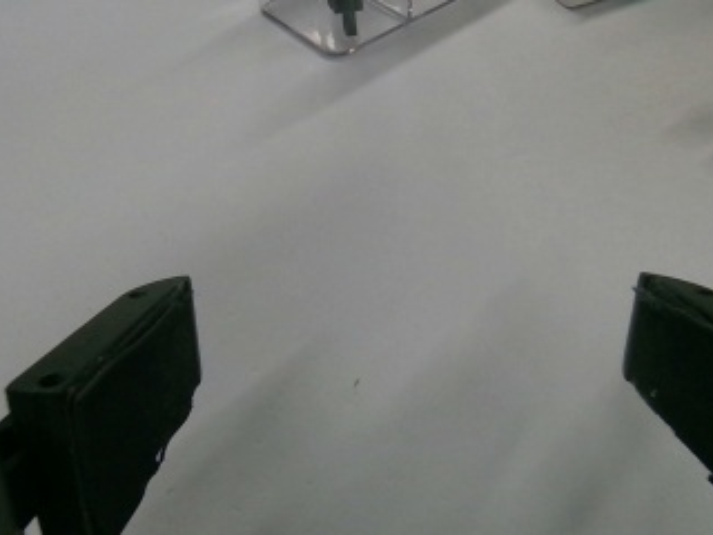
[request] Depth estimate for the point at (382, 99), please.
(A) 7.2 centimetres
(B) 11.6 centimetres
(C) 4.5 centimetres
(D) 18.7 centimetres
[reply] D
[request] I'd like the distance from the camera to the point at (223, 210).
(A) 15.8 centimetres
(B) 34.5 centimetres
[reply] A
[request] Of the point at (422, 83) and the point at (43, 215), which is a longer way from the camera?
(A) the point at (43, 215)
(B) the point at (422, 83)
[reply] B
[request] From the camera's viewpoint, is the point at (177, 232) closer in than the point at (587, 393)?
(A) No
(B) Yes
[reply] A
[request] Is the point at (602, 308) less than 5.7 centimetres away from where the picture was taken?
(A) No
(B) Yes
[reply] A
[request] dist the point at (177, 232) to the point at (602, 308)?
(A) 3.3 centimetres
(B) 12.9 centimetres
(C) 25.2 centimetres
(D) 6.6 centimetres
[reply] B
[request] What distance separates the point at (223, 210) from the point at (382, 99)?
(A) 7.7 centimetres
(B) 14.7 centimetres
(C) 4.0 centimetres
(D) 28.2 centimetres
[reply] A
